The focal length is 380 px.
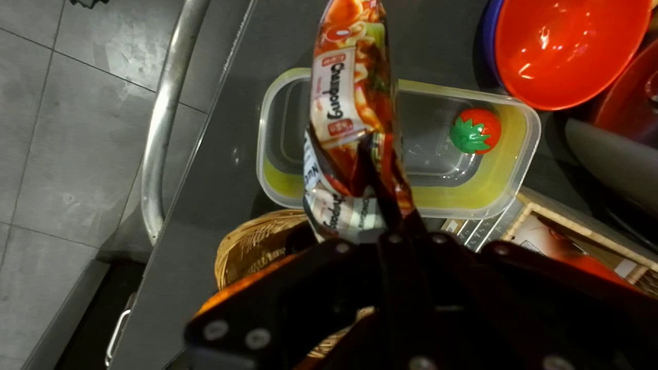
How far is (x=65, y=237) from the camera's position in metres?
1.245

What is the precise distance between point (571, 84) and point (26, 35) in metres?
1.241

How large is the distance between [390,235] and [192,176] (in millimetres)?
280

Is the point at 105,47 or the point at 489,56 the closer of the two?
the point at 489,56

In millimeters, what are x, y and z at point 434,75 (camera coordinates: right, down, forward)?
(101, -106, 364)

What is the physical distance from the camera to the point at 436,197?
0.389m

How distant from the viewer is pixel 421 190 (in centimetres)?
39.6

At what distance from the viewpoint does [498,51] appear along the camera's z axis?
313 millimetres

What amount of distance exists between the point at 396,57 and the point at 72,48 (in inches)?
41.00

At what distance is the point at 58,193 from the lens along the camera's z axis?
3.867ft

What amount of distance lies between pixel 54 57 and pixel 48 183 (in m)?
0.385

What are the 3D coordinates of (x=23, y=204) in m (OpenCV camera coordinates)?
(-0.950, 0.061, 1.173)

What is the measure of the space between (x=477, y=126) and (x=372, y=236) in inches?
9.56

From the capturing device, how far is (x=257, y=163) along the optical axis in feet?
1.002

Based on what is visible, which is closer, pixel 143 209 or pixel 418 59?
pixel 418 59

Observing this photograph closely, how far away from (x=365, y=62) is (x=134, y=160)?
1198 millimetres

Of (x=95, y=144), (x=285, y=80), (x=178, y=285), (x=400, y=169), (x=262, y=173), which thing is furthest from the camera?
(x=95, y=144)

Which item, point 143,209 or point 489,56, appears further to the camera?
point 143,209

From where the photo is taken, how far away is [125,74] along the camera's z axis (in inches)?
42.04

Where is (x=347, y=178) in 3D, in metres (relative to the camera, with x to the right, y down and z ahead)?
(0.007, -0.003, 0.152)

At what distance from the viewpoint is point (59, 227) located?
1.228 meters

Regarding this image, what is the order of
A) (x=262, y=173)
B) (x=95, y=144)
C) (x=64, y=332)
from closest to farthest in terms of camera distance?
(x=262, y=173)
(x=64, y=332)
(x=95, y=144)

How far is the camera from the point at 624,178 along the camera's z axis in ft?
1.132
